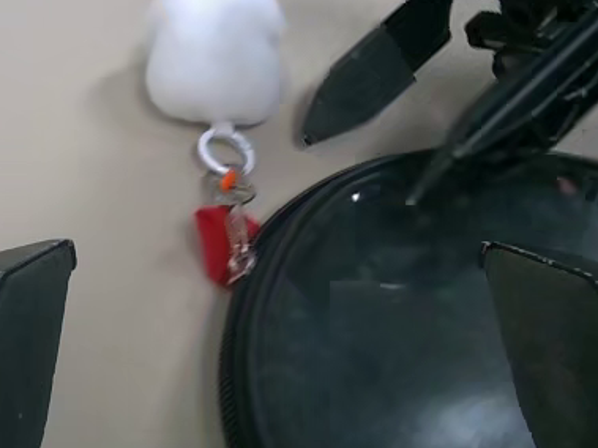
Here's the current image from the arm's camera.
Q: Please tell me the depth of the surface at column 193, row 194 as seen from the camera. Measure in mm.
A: 215 millimeters
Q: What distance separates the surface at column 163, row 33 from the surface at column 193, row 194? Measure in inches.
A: 2.4 inches
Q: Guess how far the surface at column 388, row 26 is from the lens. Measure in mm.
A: 221 millimeters
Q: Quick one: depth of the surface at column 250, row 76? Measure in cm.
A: 22.3 centimeters
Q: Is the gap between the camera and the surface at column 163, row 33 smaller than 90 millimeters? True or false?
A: false
